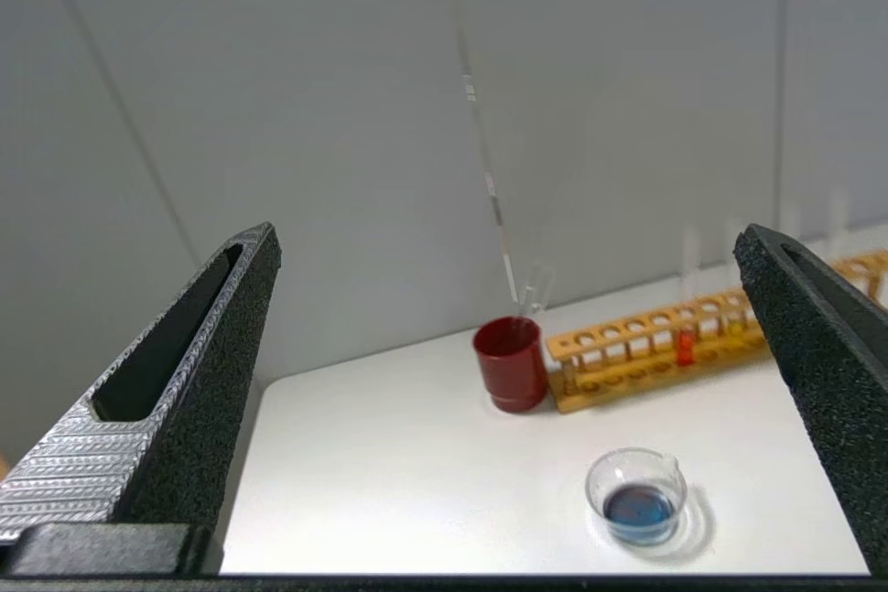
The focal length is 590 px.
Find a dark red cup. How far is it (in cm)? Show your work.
Position in the image: (510, 387)
Edges: (503, 318), (517, 411)
Span in pixels = sqrt((517 - 503)^2 + (411 - 318)^2) = 94 px
True span ≈ 11.1 cm
Distance = focal length * true span / span in pixels = 590 * 11.1 / 94 = 69.7 cm
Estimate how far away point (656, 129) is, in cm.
76.3
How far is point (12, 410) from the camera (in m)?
0.856
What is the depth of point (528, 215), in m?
0.802
